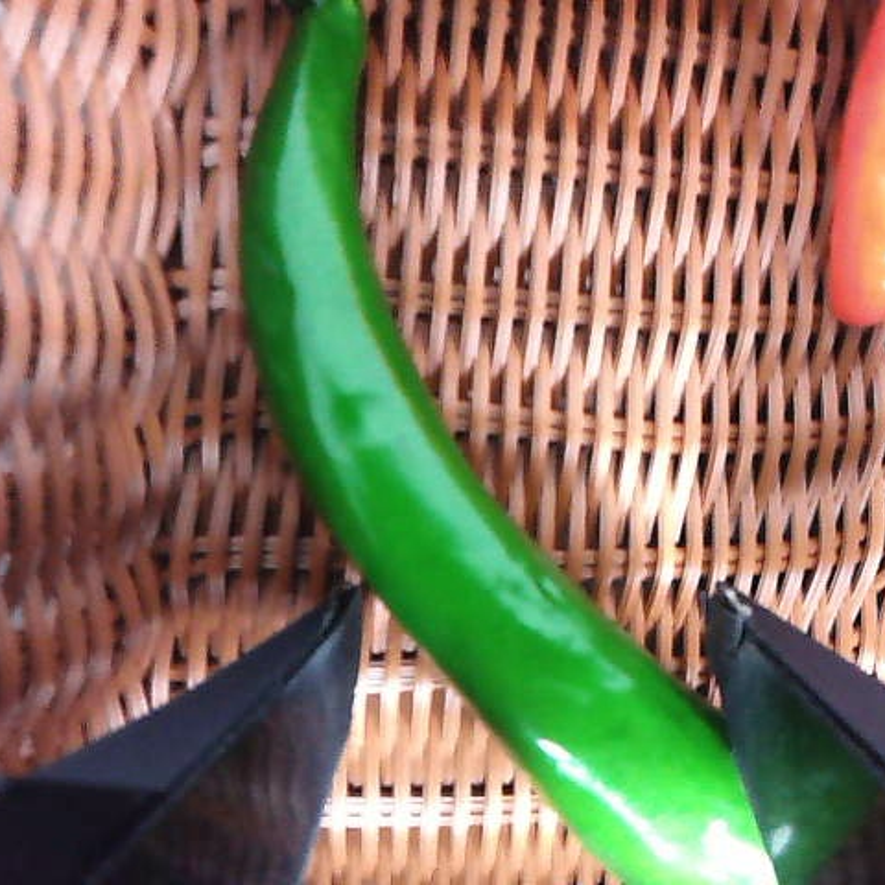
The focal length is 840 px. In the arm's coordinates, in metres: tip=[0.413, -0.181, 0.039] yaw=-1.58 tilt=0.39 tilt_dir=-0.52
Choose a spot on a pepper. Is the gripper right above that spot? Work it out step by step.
Pepper: pixel (430, 537)
Going straight down, the gripper lands at: (537, 612)
Gap right in the image ≈ -0.017 m
Gap up in the image ≈ 0.014 m
Image right, in the arm's axes = (cos(yaw), sin(yaw)) = (cos(-1.58), sin(-1.58)) = (-0.009, -1.000)
Image up, in the arm's axes = (-sin(yaw), cos(yaw)) = (1.000, -0.009)
Move = gap right * image right + gap up * image up = -0.017 * (-0.009, -1.000) + 0.014 * (1.000, -0.009) = (0.014, 0.017) m
Target = tip + move = (0.413, -0.181) + (0.014, 0.017) = (0.427, -0.164) m
Length of the move = sqrt(0.014^2 + 0.017^2) = 0.022 m
Lined up (within 0.02 m)? 0.022 >= 0.02, so no
